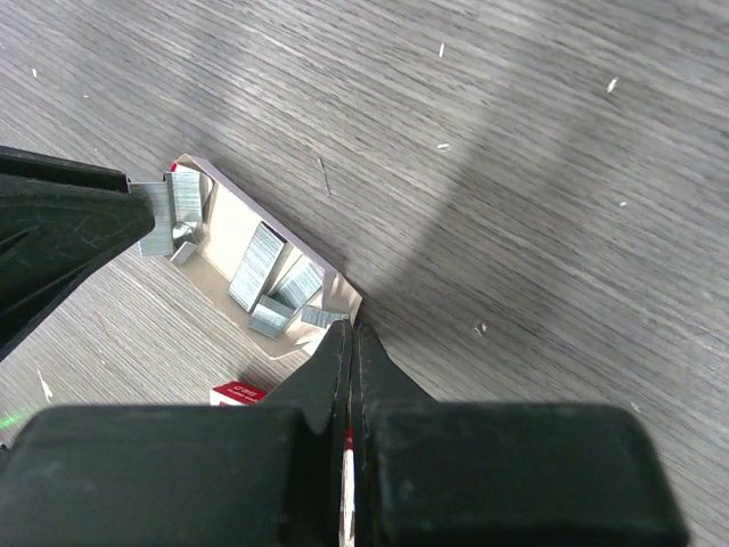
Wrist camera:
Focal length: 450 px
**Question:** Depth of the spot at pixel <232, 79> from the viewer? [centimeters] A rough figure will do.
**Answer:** 15 cm

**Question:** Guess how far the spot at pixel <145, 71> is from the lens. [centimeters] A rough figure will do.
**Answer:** 17 cm

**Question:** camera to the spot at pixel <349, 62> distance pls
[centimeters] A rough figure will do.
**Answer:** 13 cm

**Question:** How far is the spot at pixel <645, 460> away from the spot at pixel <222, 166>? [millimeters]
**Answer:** 160 mm

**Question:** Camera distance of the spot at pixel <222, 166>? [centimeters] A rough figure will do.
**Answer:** 16 cm

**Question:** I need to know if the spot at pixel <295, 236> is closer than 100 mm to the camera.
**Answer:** no

